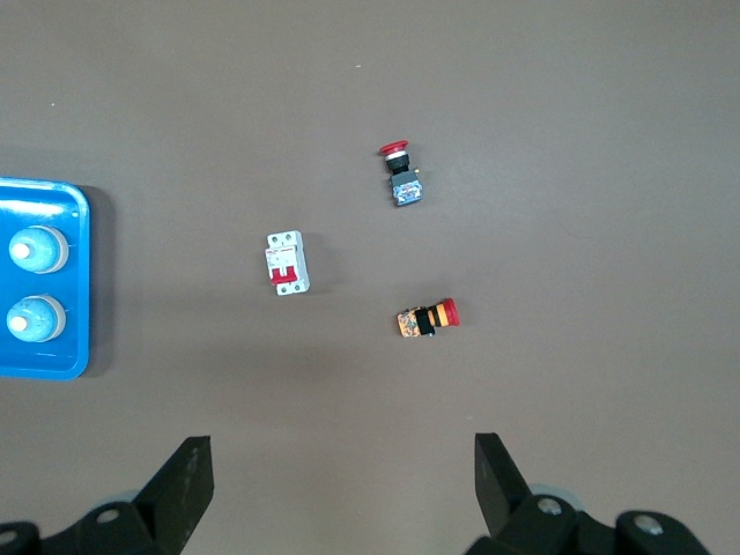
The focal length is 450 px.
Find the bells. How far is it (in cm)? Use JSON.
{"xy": [31, 318], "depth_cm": 57.7}
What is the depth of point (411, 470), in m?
0.634
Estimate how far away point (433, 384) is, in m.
0.619
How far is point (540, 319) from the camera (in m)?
0.606
